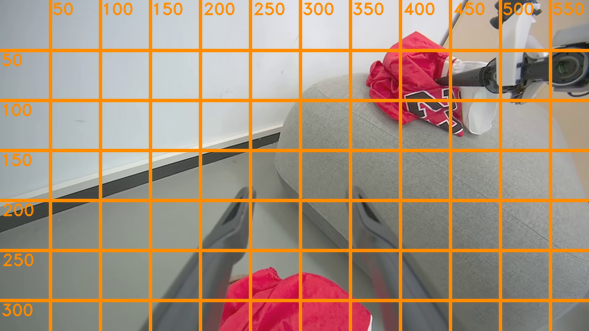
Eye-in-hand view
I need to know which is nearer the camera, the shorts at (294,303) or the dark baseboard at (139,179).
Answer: the shorts
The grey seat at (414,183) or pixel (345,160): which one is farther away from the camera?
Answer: pixel (345,160)
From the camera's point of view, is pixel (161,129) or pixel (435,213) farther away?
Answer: pixel (161,129)
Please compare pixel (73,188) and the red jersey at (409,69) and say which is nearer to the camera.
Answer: the red jersey at (409,69)
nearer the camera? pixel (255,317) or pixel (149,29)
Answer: pixel (255,317)
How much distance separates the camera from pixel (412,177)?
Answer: 13.3 inches
